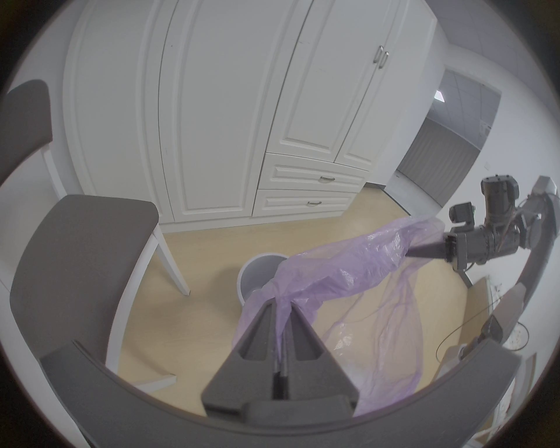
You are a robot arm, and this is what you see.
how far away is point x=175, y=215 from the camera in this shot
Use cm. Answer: 62.4 centimetres
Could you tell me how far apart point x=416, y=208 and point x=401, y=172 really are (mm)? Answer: 4009 millimetres
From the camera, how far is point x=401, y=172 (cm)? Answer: 505.3 centimetres
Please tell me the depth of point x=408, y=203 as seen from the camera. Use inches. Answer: 93.7 inches
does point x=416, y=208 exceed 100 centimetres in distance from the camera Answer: Yep
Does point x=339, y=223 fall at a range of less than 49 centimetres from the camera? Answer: Nope
